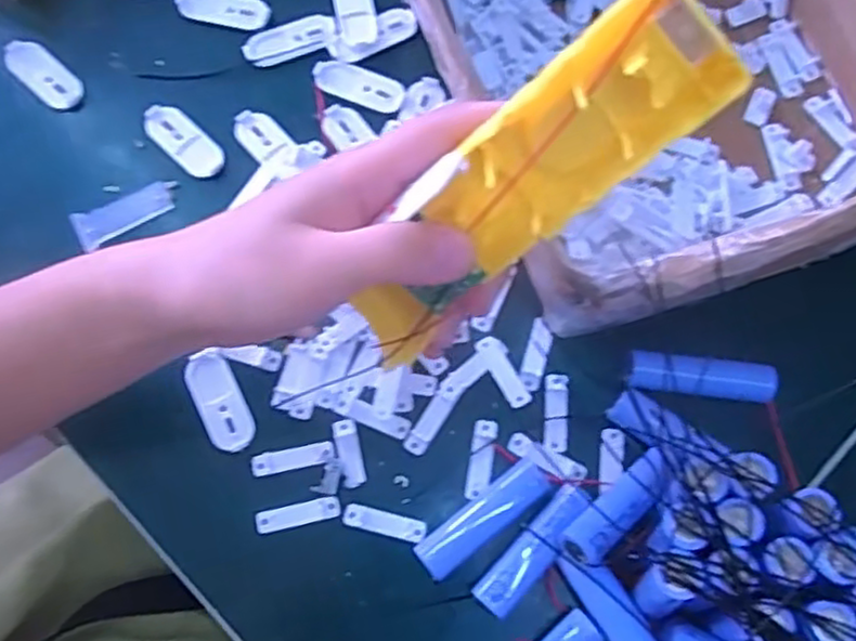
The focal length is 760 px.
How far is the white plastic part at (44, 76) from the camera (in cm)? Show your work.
Edges: (8, 43), (78, 107)
Physical size ≈ 5.1 cm
Size in the image = √((78 − 8)² + (107 − 43)²) = 95 px
Depth = focal length × physical size / size in the image = 760 × 5.1 / 95 = 40.8 cm
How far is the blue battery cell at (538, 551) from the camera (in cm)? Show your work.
Edges: (585, 492), (485, 608)
Physical size ≈ 6.7 cm
Size in the image = √((585 − 485)² + (608 − 492)²) = 153 px
Depth = focal length × physical size / size in the image = 760 × 6.7 / 153 = 33.3 cm
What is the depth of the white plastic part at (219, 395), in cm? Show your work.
Edges: (198, 354), (241, 451)
Physical size ≈ 5.0 cm
Size in the image = √((241 − 198)² + (451 − 354)²) = 106 px
Depth = focal length × physical size / size in the image = 760 × 5.0 / 106 = 35.8 cm
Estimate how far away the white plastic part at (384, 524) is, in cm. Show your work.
Edges: (342, 512), (426, 534)
Physical size ≈ 3.9 cm
Size in the image = √((426 − 342)² + (534 − 512)²) = 87 px
Depth = focal length × physical size / size in the image = 760 × 3.9 / 87 = 34.1 cm
